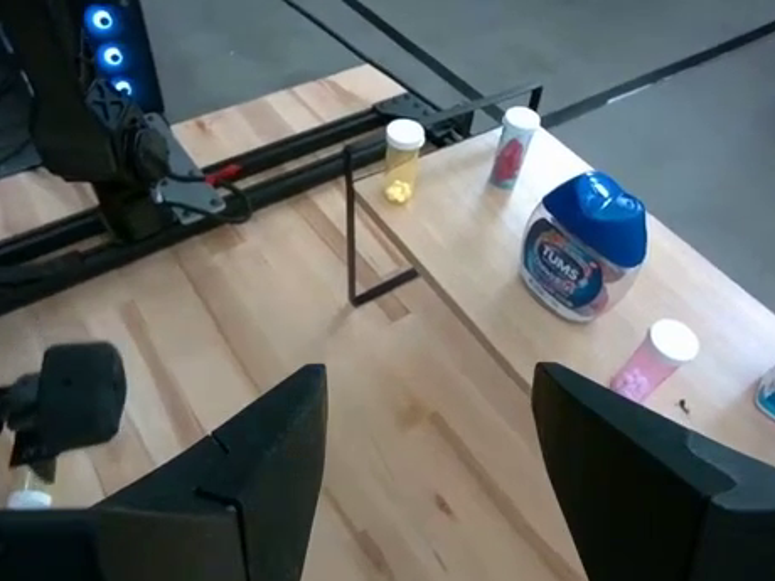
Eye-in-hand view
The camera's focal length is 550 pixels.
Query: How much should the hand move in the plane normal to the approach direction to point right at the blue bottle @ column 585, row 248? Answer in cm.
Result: 10.3 centimetres right; 2.9 centimetres down
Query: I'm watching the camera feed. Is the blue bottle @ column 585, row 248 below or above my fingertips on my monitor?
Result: above
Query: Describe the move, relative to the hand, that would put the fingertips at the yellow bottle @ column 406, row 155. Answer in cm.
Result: 0.1 centimetres left; 1.5 centimetres up; 30.9 centimetres forward
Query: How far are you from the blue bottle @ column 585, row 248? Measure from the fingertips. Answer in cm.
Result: 24.4 centimetres
